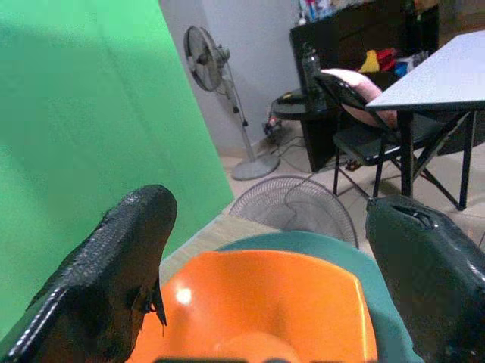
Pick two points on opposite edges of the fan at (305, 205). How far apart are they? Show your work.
True span ≈ 32.9 cm
Endpoints: (245, 192), (349, 216)
Apparent span = √((349 - 245)² + (216 - 192)²) = 107 px
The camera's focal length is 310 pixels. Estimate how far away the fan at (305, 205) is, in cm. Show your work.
Distance from the camera = focal length × true span / apparent span = 310 × 32.9 / 107 = 95.3 cm
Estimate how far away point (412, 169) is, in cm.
80.2
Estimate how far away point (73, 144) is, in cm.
32.6
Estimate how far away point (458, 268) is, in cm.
6.2
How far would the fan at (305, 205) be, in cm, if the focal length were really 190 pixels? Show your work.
Distance from the camera = focal length × true span / apparent span = 190 × 32.9 / 107 = 58.4 cm
